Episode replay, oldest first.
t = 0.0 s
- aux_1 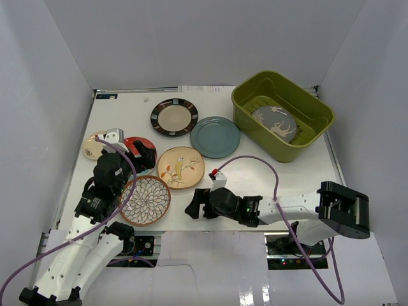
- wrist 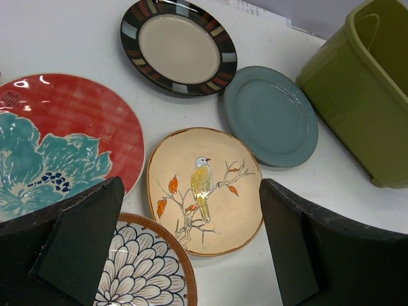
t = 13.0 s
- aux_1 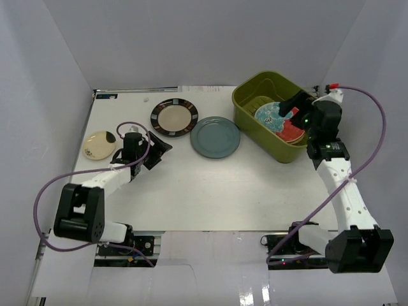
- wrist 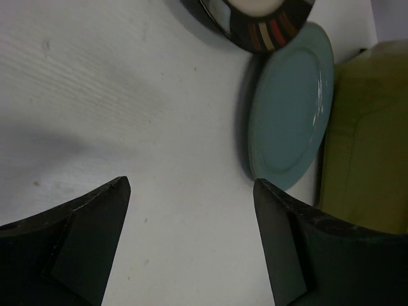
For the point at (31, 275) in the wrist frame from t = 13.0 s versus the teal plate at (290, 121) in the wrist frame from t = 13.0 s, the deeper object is the teal plate at (290, 121) in the wrist frame from t = 13.0 s.
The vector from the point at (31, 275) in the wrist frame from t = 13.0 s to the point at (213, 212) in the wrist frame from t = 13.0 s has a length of nine inches.
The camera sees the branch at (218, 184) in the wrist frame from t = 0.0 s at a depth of sixteen inches.
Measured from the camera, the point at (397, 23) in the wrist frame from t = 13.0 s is twenty-one inches away.
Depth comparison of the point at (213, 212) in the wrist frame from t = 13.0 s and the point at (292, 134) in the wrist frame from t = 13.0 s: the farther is the point at (292, 134) in the wrist frame from t = 13.0 s.
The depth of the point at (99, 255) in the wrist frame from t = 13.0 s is four inches.
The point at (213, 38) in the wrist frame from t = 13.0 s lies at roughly nine inches from the camera.
